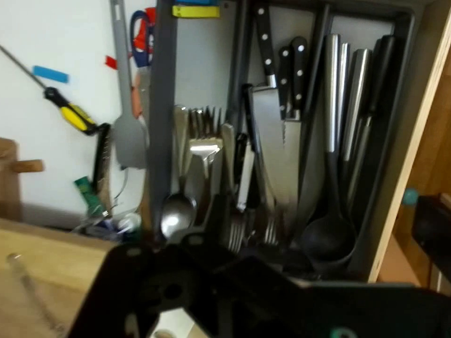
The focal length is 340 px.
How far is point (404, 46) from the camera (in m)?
0.443
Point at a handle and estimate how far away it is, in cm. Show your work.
Location: (299, 42)
Opposite edges: (298, 36), (298, 119)
Apparent size = 119 - 36 = 83 px
Actual size ≈ 11.4 cm
Distance = focal length × actual size / apparent size = 340 × 11.4 / 83 = 46.7 cm
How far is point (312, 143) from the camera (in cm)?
52.9
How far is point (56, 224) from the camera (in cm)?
64.6
